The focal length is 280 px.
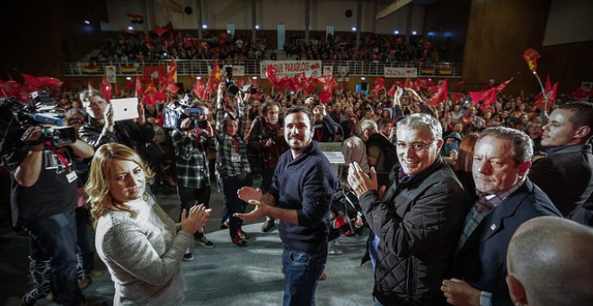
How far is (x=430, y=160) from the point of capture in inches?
59.6

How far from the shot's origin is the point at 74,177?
8.42 feet

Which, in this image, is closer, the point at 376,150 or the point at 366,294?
the point at 366,294

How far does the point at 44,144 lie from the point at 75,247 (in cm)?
102

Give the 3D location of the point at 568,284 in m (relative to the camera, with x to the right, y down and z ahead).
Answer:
(0.66, 0.32, 0.67)

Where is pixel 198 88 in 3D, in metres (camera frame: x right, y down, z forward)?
(-3.11, -2.03, 8.74)

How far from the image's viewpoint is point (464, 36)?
18750 millimetres

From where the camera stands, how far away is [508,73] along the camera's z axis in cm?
1858

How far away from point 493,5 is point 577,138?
68.5 feet

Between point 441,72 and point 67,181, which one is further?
point 441,72

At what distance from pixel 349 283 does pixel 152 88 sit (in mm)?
8664

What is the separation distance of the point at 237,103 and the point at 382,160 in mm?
2941

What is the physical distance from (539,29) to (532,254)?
24.4 metres

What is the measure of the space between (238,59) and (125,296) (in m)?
20.0

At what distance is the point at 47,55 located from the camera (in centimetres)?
1731

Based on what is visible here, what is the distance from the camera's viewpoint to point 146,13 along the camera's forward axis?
21.8 m

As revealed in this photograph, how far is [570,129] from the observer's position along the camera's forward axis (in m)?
2.05

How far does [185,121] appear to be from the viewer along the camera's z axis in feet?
10.6

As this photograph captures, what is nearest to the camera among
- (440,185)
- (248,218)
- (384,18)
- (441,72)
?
(440,185)

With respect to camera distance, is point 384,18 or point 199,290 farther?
point 384,18

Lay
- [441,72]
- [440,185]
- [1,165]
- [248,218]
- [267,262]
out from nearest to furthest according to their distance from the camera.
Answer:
1. [440,185]
2. [248,218]
3. [1,165]
4. [267,262]
5. [441,72]

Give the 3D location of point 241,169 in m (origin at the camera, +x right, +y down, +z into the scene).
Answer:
(-0.74, 0.22, 3.72)

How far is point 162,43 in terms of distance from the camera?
20859mm
